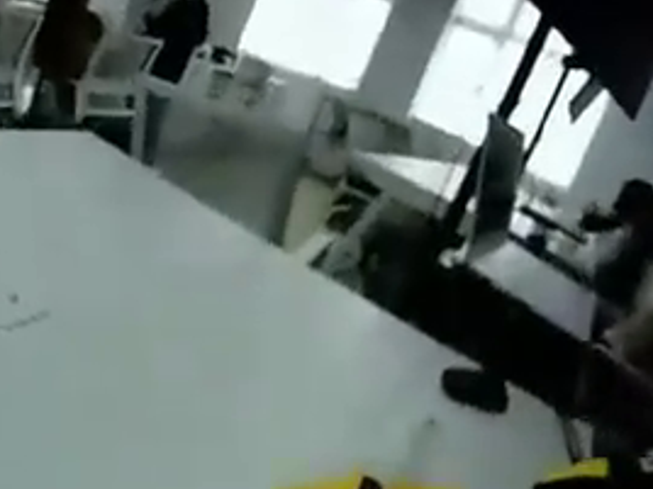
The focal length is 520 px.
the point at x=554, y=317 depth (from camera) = 75.0 cm
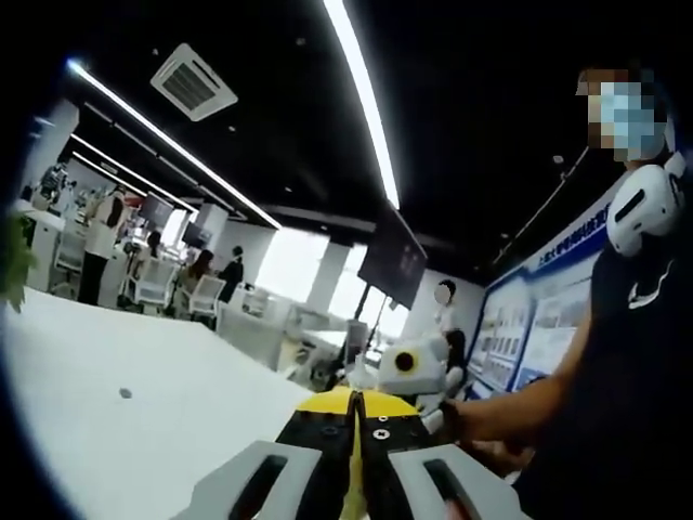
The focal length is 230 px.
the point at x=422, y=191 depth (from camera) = 274.6 cm
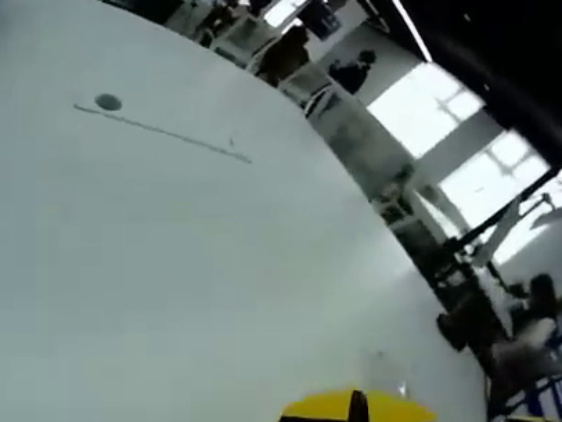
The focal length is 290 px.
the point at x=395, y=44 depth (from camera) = 487.4 cm
